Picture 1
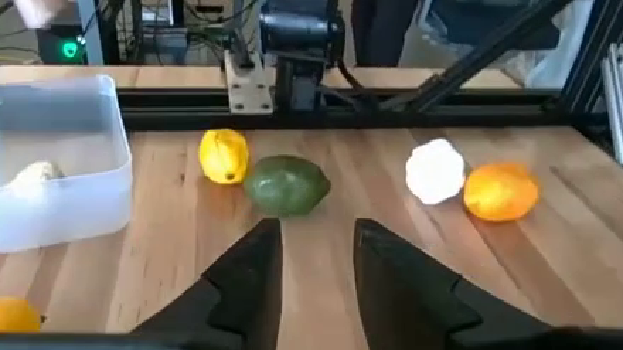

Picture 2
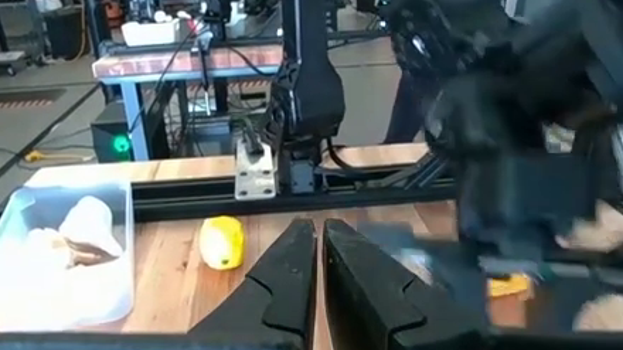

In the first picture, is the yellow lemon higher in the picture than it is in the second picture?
Yes.
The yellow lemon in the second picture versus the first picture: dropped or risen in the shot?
Dropped.
